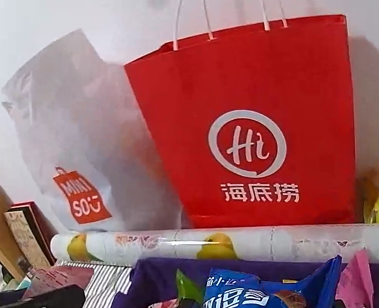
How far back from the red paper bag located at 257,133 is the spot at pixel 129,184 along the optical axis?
By about 3.8 in.

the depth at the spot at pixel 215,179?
Estimated at 14.1 in.

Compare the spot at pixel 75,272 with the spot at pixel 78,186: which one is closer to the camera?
The spot at pixel 75,272 sits closer.

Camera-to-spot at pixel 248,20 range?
Depth: 14.2 in.

